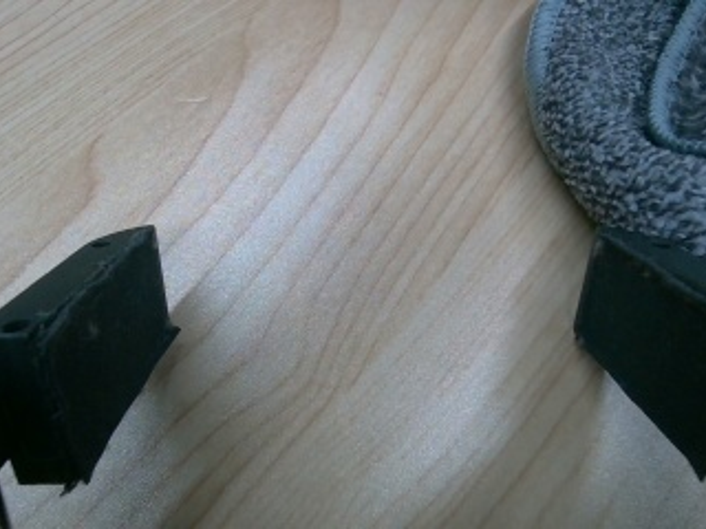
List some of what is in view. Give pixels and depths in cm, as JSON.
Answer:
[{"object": "hat", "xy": [634, 133], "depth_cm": 10.3}]

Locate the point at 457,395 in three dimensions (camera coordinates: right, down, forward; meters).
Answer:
(0.021, 0.026, 0.097)

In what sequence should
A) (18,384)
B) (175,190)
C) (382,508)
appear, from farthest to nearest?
(175,190), (382,508), (18,384)

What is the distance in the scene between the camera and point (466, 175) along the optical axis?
117 millimetres

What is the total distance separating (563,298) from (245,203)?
0.075m

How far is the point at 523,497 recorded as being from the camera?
0.296ft

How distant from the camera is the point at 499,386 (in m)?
0.098

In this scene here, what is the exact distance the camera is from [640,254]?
7.3 cm

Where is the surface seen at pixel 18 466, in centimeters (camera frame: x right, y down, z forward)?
(-4.5, 2.7, 6.3)

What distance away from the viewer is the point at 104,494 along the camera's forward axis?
0.288ft

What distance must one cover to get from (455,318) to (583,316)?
0.025 metres

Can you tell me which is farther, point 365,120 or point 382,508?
point 365,120

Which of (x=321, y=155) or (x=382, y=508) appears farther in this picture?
(x=321, y=155)

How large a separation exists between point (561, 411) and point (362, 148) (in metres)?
0.074

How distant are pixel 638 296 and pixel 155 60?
126 mm

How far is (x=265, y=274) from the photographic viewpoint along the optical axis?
0.346 feet

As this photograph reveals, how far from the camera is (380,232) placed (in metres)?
0.110

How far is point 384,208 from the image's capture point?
0.113 meters
